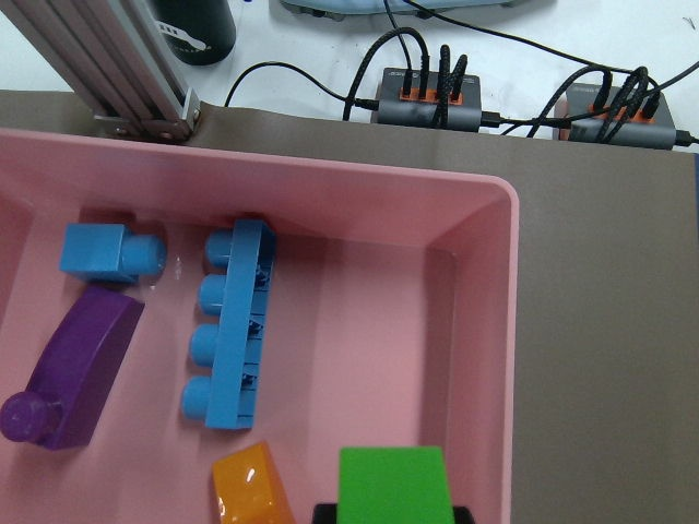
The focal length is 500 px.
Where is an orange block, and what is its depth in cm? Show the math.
Pixel: (248, 486)
Endpoints: (219, 501), (281, 481)
Size in the image = sqrt((281 - 219)**2 + (501 - 481)**2) = 65 px
Real size ~ 3.8 cm
Depth = focal length * real size / size in the image = 500 * 3.8 / 65 = 29.2 cm
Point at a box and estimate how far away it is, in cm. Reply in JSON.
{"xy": [389, 344], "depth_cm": 33.3}
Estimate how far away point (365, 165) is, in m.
0.260
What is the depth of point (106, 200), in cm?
33.9
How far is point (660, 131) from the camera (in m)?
0.452
